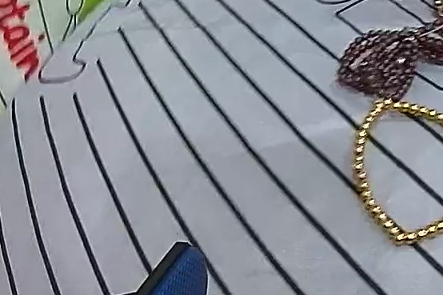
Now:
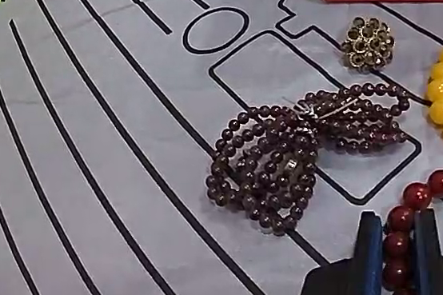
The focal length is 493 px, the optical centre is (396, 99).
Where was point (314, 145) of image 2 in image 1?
[416, 52]
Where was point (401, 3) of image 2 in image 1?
out of view
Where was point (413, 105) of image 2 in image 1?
out of view
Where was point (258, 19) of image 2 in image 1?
out of view
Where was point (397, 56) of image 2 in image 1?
out of view
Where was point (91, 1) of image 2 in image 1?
out of view
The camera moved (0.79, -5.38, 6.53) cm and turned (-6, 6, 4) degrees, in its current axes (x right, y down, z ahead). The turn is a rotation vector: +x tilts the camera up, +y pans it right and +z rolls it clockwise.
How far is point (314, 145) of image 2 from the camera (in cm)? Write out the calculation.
In image 1: (416, 52)
Lens distortion: small
With the camera's turn undone = (416, 52) rotated by (6, -6, -4) degrees = (359, 0)
Shift in y = 0 - 145 = -145 px
Pixels from centre = 0 - 99 = -99 px
Depth = (focal length * move down - pixels from centre * move ahead) / shift = (493 * (-5.38) - (-99) * 6.53) / (-145) = (-2652.34 - (-646.47)) / (-145) = -2005.87 / (-145) = 13.8 cm
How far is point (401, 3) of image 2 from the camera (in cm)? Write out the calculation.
In image 1: out of view, so can't triangulate
Depth: about 18.7 cm
